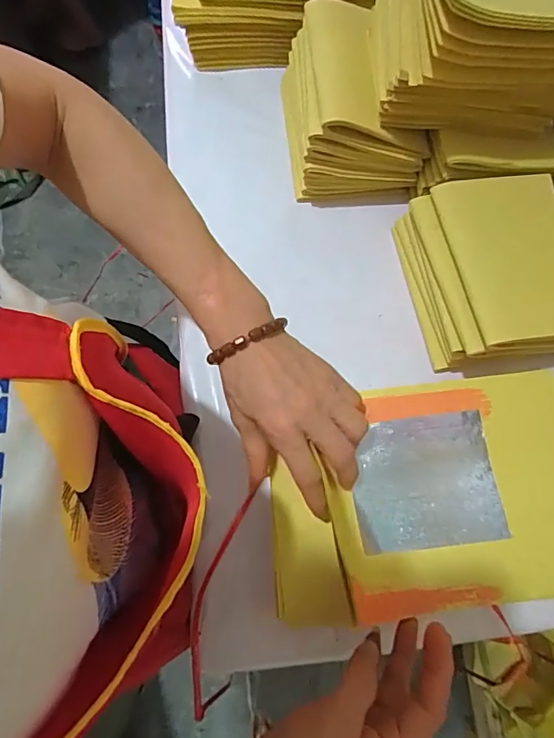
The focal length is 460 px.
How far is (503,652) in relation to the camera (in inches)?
38.38

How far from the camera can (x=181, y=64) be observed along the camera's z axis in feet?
1.785

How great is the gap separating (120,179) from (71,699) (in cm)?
30.4

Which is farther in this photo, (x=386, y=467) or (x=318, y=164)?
(x=318, y=164)

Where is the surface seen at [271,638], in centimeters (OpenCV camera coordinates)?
(-0.4, 21.4, 38.1)

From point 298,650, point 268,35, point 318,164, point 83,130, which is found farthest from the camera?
point 268,35

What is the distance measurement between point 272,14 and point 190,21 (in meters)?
0.091

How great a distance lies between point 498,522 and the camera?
1.092ft

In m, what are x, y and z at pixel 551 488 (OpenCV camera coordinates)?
(0.199, 0.085, 0.334)

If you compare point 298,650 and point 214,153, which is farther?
point 214,153

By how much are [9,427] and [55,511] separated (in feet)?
0.110

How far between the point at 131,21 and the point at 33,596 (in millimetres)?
2192

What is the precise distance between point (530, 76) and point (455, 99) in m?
0.055

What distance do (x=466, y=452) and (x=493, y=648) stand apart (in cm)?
88.2

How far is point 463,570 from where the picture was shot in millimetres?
325

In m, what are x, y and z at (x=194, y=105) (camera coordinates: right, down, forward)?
(-0.101, -0.328, 0.546)

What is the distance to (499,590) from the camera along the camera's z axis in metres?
0.322

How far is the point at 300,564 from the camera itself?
33.2 centimetres

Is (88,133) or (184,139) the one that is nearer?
(88,133)

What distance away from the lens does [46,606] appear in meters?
0.157

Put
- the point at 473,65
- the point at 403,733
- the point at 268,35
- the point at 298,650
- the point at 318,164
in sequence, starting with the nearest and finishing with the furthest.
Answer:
the point at 403,733 < the point at 473,65 < the point at 298,650 < the point at 318,164 < the point at 268,35

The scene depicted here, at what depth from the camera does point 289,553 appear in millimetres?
335

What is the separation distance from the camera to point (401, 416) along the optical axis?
1.158ft
